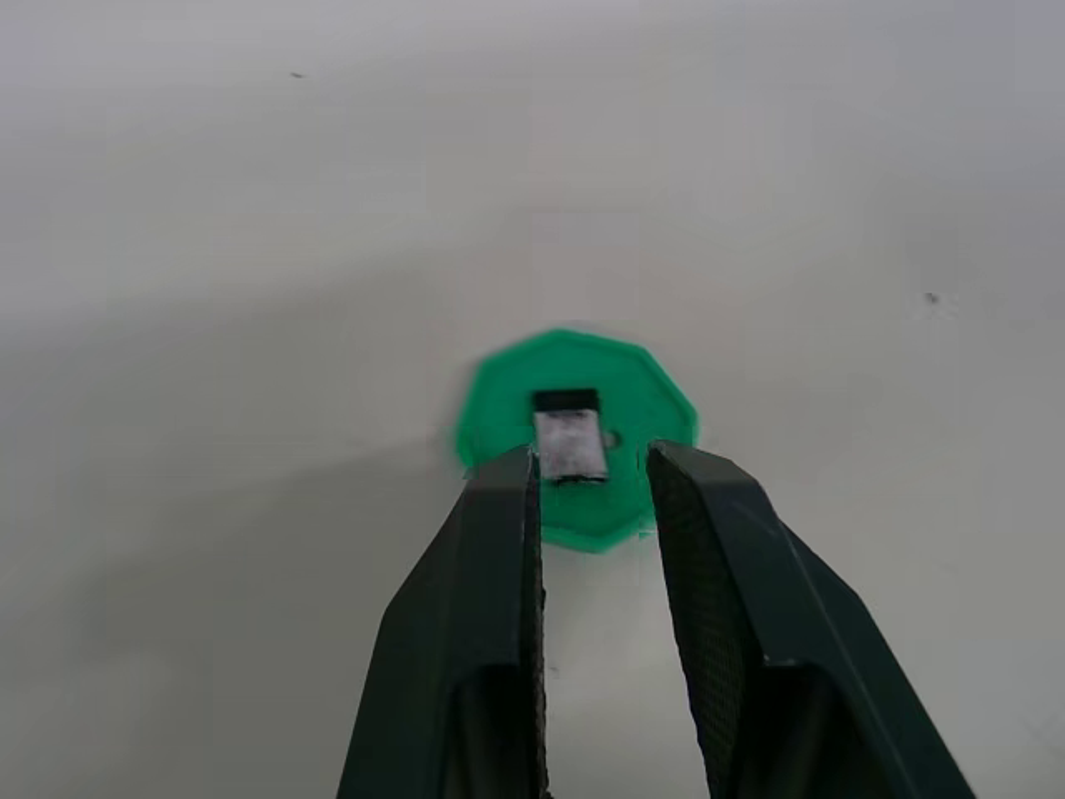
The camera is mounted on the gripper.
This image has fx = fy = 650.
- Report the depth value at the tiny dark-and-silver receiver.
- 5.0 in
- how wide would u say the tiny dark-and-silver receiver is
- 0.5 in
